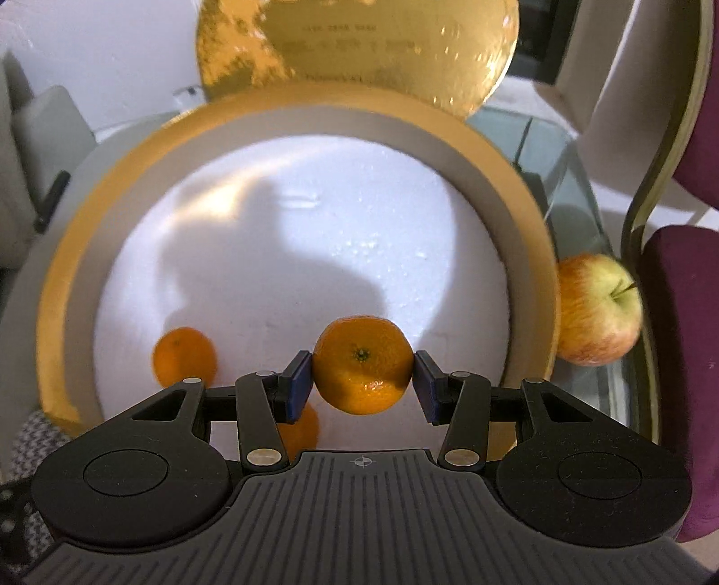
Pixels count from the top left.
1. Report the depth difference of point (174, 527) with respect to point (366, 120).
approx. -24.5 cm
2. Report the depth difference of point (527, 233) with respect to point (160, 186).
approx. -8.7 cm
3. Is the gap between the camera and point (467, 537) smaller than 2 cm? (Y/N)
N
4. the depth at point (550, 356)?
approx. 13.8 cm
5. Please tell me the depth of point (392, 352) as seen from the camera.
approx. 12.5 cm
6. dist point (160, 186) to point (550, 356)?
approx. 35.2 cm
